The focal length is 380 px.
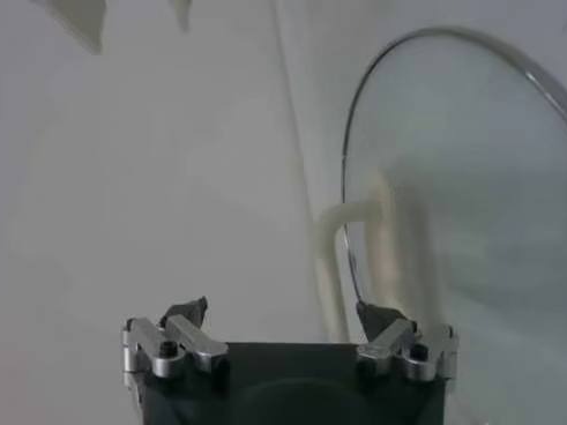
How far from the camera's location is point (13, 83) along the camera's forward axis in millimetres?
486

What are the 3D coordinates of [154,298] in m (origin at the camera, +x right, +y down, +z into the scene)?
(-0.186, 0.123, 0.537)

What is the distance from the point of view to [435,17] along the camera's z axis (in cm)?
19.3

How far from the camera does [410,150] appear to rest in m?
0.245

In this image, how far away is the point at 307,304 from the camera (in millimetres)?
565

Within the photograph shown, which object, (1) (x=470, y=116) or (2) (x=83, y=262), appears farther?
(2) (x=83, y=262)

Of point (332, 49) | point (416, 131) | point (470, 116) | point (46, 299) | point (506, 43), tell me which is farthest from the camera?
point (46, 299)

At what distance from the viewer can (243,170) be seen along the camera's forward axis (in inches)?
21.08

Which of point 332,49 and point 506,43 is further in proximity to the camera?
point 332,49

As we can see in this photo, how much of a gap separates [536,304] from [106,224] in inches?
19.72

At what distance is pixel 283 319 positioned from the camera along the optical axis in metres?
0.563

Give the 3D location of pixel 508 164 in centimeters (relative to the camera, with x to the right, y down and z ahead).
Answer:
(9.8, -2.1, 16.9)

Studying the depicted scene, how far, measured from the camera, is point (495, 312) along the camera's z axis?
0.194 meters

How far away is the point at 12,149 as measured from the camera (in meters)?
0.494

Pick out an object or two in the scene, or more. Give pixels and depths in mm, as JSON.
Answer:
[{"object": "lid", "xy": [475, 208], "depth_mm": 196}]

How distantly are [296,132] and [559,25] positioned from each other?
0.404m

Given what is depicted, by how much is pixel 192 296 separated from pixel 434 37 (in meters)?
0.455

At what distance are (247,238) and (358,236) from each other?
8.95 inches
